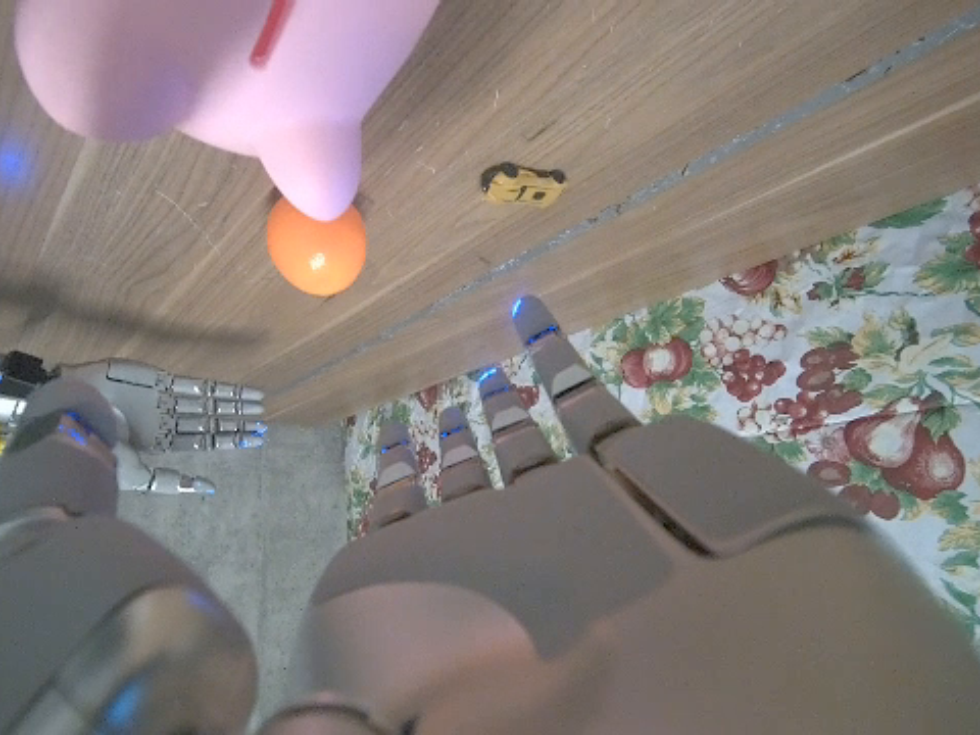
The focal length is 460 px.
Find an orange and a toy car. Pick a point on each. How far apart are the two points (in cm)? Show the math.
Orange: pixel (317, 243), depth: about 32.9 cm
Toy car: pixel (519, 188), depth: about 36.0 cm
Difference in the image plane: about 15.8 cm
Depth difference = 36.0 - 32.9 = 3.1 cm
Total distance = sqrt(difference in the image plane^2 + depth difference^2) = sqrt(15.8^2 + 3.1^2) = 16.1 cm
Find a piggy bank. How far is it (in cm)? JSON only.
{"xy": [215, 82], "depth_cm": 13.4}
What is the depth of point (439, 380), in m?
0.890
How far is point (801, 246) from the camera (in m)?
0.532
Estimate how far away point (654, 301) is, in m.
0.636
